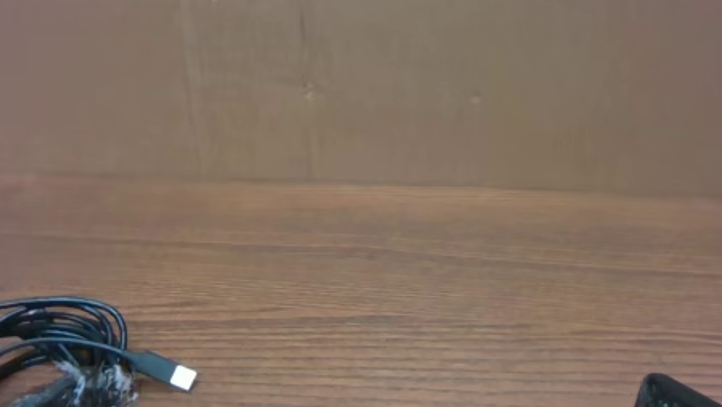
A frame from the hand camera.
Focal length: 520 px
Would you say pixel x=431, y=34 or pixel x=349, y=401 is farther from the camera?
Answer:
Of pixel x=431, y=34 and pixel x=349, y=401, the one with the larger depth is pixel x=431, y=34.
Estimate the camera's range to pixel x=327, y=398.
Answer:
The distance between the camera and pixel x=327, y=398 comes out to 34.1 cm.
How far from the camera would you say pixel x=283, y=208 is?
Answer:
The camera is separated from pixel x=283, y=208 by 60.6 cm.
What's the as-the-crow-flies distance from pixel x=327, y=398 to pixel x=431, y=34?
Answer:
The Euclidean distance from pixel x=327, y=398 to pixel x=431, y=34 measures 40.0 cm.
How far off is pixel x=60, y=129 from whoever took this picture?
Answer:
The camera sees pixel x=60, y=129 at a depth of 69.3 cm.
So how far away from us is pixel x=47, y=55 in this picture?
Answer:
The distance between the lens and pixel x=47, y=55 is 65.3 cm.
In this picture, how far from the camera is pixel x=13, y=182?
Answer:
Relative to the camera, pixel x=13, y=182 sits at a depth of 70.7 cm.
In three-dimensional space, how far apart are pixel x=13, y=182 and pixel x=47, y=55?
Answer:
The Euclidean distance from pixel x=13, y=182 to pixel x=47, y=55 measures 18.1 cm.
